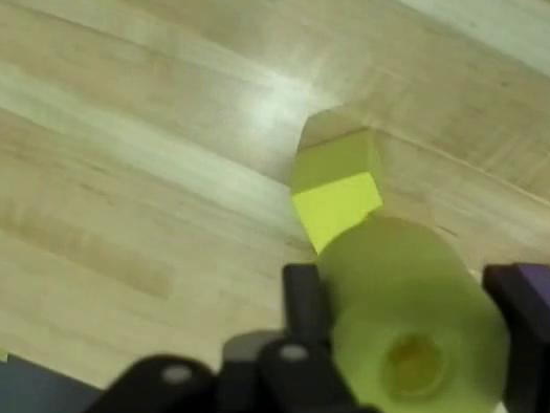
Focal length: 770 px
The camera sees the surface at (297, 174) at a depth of 345mm.
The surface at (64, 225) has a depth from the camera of 407mm.
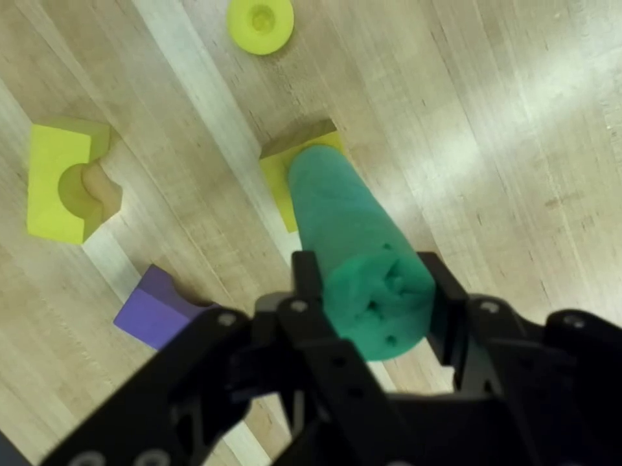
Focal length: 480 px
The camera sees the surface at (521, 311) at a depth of 382mm.
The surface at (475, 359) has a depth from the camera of 115mm.
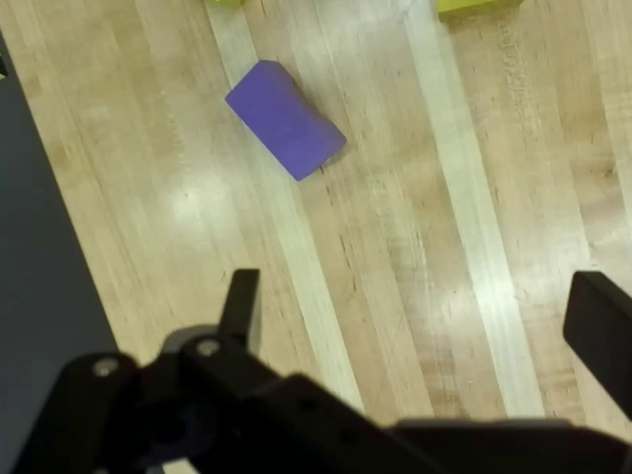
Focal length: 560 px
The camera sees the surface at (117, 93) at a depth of 437mm.
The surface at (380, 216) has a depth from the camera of 409mm.
